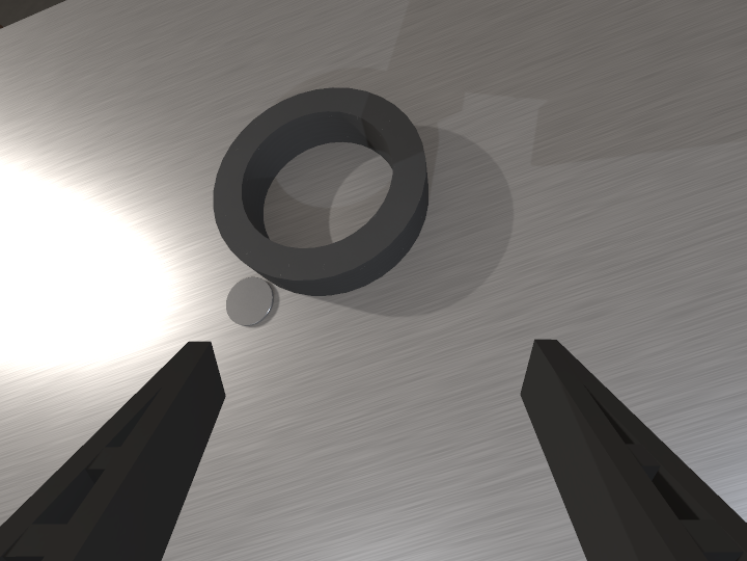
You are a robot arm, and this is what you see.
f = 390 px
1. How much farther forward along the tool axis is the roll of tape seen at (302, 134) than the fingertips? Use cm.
About 15.9cm along the axis.
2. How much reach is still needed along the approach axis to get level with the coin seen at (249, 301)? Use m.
0.101m or so.
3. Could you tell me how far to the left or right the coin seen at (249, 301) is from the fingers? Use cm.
6.2cm left or so.
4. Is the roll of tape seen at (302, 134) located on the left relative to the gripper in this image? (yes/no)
Yes
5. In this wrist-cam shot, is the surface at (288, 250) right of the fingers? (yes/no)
No
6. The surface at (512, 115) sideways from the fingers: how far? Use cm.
That's 7.4cm right.
